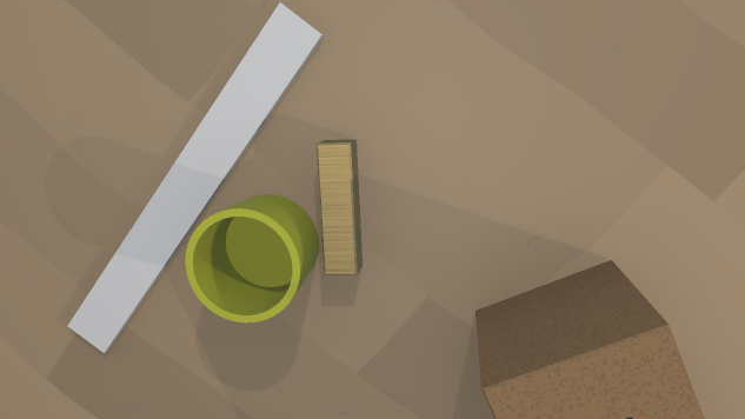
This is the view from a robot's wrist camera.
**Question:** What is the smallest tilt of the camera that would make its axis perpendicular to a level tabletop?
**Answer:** 13 deg.

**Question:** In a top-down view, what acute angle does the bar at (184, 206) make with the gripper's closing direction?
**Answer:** 51 deg.

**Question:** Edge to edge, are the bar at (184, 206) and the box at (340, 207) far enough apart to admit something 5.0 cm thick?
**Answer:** No.

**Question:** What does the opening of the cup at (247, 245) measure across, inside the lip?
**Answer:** 3.9 cm.

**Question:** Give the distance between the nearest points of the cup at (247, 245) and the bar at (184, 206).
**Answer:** 1.0 cm.

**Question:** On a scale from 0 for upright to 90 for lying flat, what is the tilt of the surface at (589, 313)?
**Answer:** 0 deg.

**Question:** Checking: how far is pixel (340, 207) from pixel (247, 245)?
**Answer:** 4.9 cm.

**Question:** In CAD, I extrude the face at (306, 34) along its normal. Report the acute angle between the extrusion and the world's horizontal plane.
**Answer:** 89 deg.

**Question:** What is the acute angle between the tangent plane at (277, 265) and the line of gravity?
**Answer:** 90 deg.

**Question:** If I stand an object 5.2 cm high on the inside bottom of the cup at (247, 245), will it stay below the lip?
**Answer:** No.

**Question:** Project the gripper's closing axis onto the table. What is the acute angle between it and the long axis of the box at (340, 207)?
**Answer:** 89 deg.

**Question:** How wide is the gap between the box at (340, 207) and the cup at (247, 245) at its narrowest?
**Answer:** 0.4 cm.

